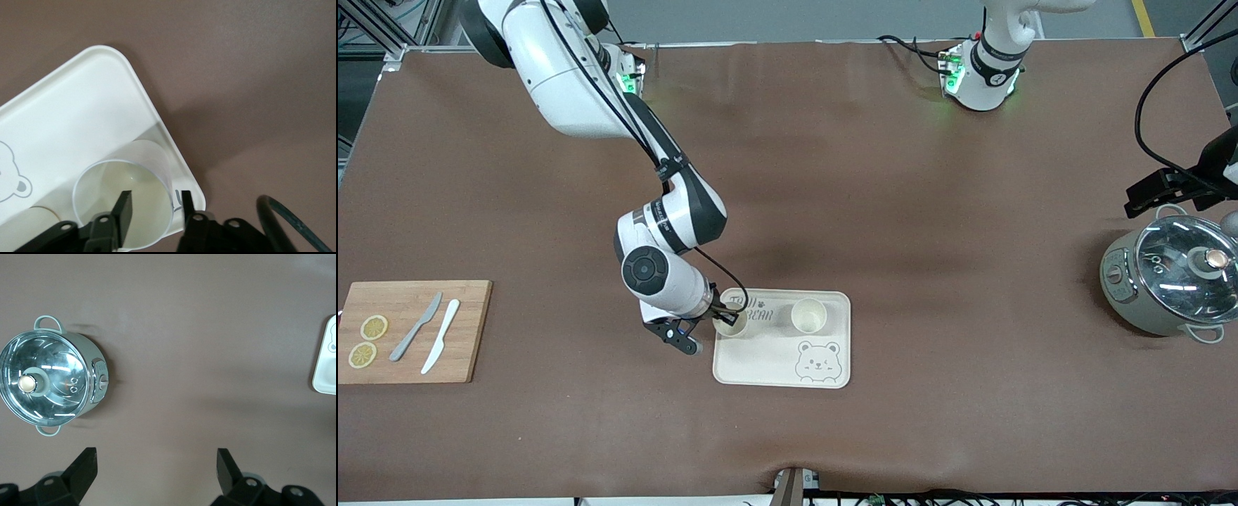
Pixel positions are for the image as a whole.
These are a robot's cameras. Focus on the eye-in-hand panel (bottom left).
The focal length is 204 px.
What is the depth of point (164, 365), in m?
0.607
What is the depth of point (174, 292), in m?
0.572
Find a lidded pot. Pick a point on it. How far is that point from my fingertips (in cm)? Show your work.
Where the fingertips would meet: pixel (157, 459), depth ≈ 16.4 cm
Lidded pot: pixel (49, 383), depth ≈ 47.7 cm
Forward = object depth − fingertip depth = 47.7 − 16.4 = 31.3 cm
Right of the fingertips ≈ -27.3 cm
Down from the fingertips ≈ -5.8 cm
Distance = √(forward² + right² + down²) = √(31.3² + (-27.3)² + (-5.8)²) = 41.9 cm
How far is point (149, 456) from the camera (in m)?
0.657
